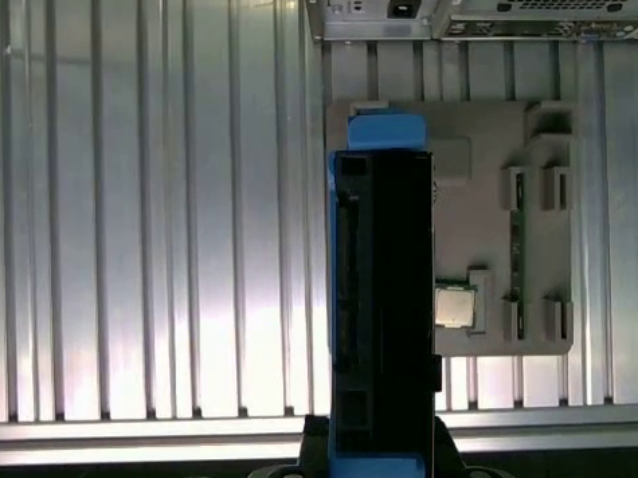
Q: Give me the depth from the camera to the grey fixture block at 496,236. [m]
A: 0.443 m
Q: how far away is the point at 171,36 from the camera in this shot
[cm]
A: 46.0 cm
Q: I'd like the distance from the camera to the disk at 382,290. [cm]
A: 11.4 cm
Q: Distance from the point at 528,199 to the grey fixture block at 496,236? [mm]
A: 42 mm
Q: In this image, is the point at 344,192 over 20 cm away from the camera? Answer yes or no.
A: no
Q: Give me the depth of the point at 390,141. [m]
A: 0.116 m
